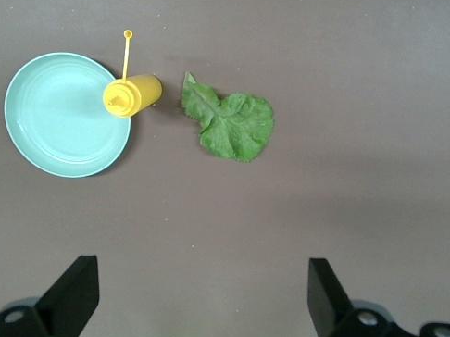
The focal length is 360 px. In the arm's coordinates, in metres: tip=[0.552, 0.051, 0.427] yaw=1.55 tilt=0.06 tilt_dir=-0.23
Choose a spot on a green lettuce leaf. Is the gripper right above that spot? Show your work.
Green lettuce leaf: at (237, 122)
Going straight down, the gripper lands at: (223, 127)
Offset right in the image ≈ 0.022 m
Offset up in the image ≈ 0.007 m
Image right, in the arm's axes = (cos(yaw), sin(yaw)) = (cos(1.55), sin(1.55)) = (0.021, 1.000)
Image up, in the arm's axes = (-sin(yaw), cos(yaw)) = (-1.000, 0.021)
Move = offset right × image right + offset up × image up = 0.022 × (0.021, 1.000) + 0.007 × (-1.000, 0.021) = (-0.007, 0.022) m
Target = tip + move = (0.552, 0.051) + (-0.007, 0.022) = (0.545, 0.073) m
Length of the move = √((-0.007)² + 0.022²) = 0.023 m
Lined up (within 0.02 m)? 0.023 ≥ 0.02, so no
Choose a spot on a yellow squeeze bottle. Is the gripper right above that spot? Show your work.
Yellow squeeze bottle: at (126, 96)
Going straight down, the gripper lands at: (223, 127)
Offset right in the image ≈ -0.111 m
Offset up in the image ≈ 0.061 m
Image right, in the arm's axes = (cos(yaw), sin(yaw)) = (cos(1.55), sin(1.55)) = (0.021, 1.000)
Image up, in the arm's axes = (-sin(yaw), cos(yaw)) = (-1.000, 0.021)
Move = offset right × image right + offset up × image up = -0.111 × (0.021, 1.000) + 0.061 × (-1.000, 0.021) = (-0.063, -0.110) m
Target = tip + move = (0.552, 0.051) + (-0.063, -0.110) = (0.489, -0.059) m
Length of the move = √((-0.063)² + (-0.110)²) = 0.127 m
Lined up (within 0.02 m)? 0.127 ≥ 0.02, so no
